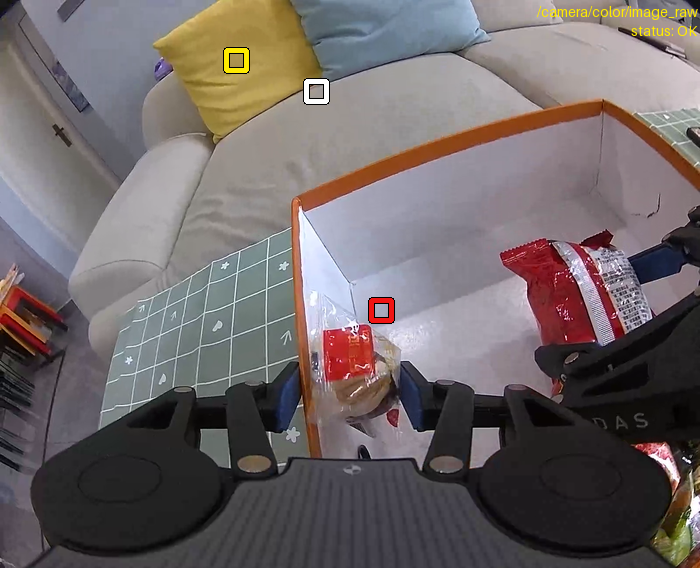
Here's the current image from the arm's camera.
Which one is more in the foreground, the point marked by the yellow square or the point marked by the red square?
The nearer one is the point marked by the red square.

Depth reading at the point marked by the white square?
Its depth is about 67.2 centimetres.

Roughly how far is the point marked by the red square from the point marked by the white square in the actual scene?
Close to 64.1 centimetres.

